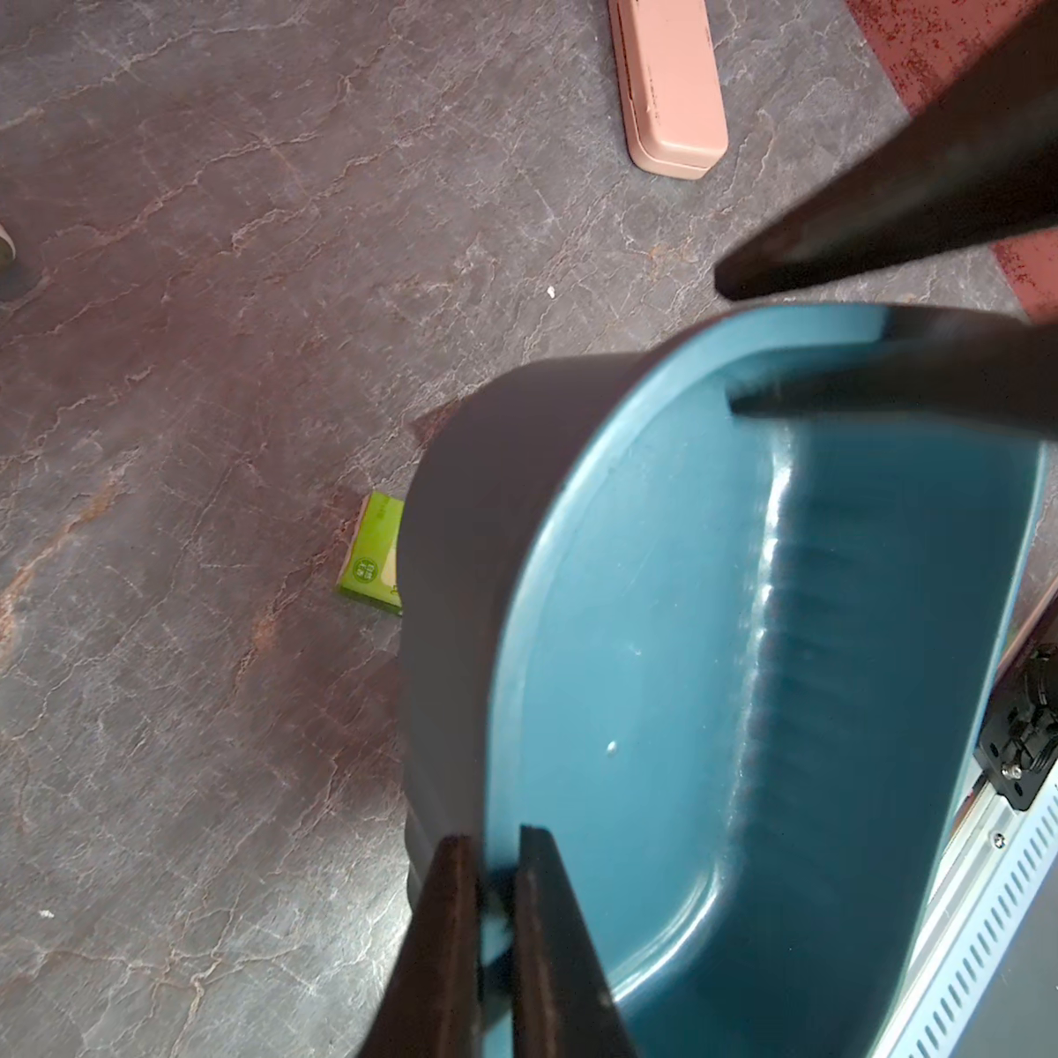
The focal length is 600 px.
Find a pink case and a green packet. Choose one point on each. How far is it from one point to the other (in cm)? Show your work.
Pink case: at (651, 46), depth ~ 42.9 cm
Green packet: at (368, 570), depth ~ 30.7 cm
Offset in the image plane ~ 38.9 cm
Depth offset = 42.9 - 30.7 = 12.2 cm
Distance = sqrt(offset in the image plane**2 + depth offset**2) = sqrt(38.9**2 + 12.2**2) = 40.8 cm
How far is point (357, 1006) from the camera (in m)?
0.299
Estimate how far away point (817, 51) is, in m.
0.537
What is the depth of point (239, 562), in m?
0.313
